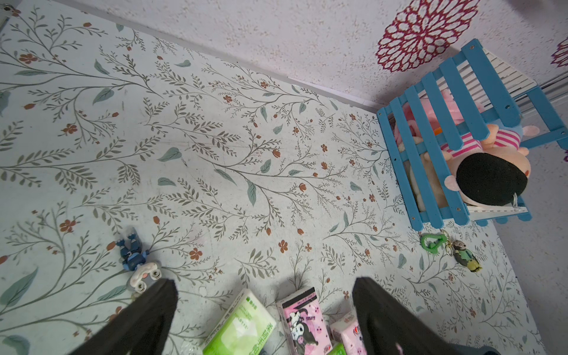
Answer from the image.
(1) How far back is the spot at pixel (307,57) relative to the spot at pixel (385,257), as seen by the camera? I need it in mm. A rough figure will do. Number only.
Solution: 69
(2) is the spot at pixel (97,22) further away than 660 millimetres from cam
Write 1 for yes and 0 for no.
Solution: 0
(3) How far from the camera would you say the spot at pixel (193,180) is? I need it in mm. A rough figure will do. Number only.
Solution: 292
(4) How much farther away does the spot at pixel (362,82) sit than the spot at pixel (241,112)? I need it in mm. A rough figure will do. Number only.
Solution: 156
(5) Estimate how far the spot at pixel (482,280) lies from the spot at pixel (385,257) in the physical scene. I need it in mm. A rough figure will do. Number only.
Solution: 317
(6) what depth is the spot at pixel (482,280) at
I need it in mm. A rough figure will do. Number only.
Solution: 479
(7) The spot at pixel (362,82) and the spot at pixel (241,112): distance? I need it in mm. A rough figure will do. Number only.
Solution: 359
